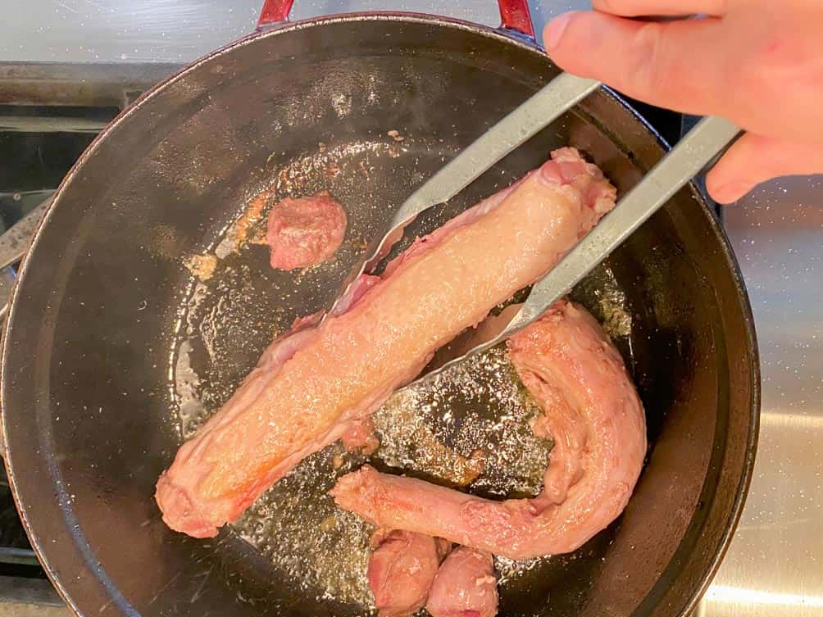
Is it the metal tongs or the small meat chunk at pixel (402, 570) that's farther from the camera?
small meat chunk
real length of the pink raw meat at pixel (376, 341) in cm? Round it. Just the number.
21
